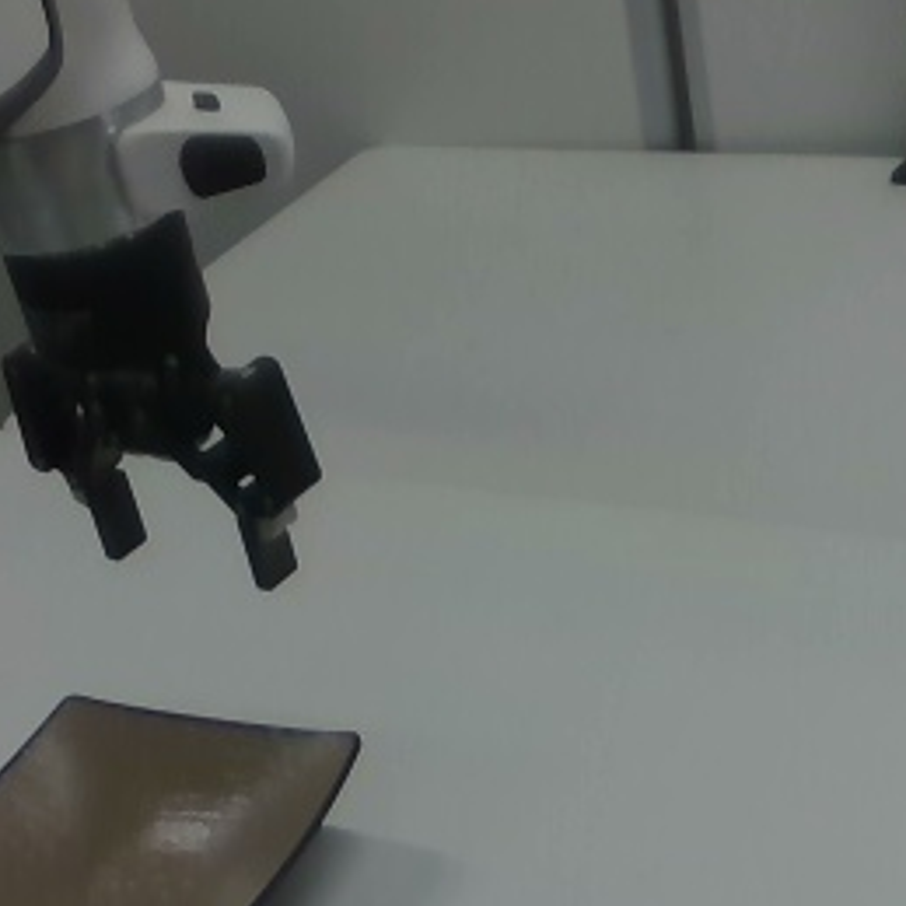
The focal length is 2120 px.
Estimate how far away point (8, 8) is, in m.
0.735
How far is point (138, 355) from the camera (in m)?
0.853
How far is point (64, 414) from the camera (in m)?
0.954
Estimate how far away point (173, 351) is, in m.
0.859
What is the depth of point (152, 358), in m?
0.856
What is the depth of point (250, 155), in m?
0.826
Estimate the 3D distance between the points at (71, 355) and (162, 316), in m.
0.040
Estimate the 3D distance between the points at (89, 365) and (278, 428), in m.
0.079
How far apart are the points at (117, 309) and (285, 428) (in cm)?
8.3
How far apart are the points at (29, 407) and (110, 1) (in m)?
0.203
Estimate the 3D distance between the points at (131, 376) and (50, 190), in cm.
9.9
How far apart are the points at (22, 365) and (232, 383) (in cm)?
12.2
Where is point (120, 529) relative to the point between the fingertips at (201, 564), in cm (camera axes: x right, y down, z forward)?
-3.9, -1.6, 1.7
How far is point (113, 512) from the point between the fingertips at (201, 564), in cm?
4.9
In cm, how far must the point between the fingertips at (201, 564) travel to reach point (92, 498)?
5.7
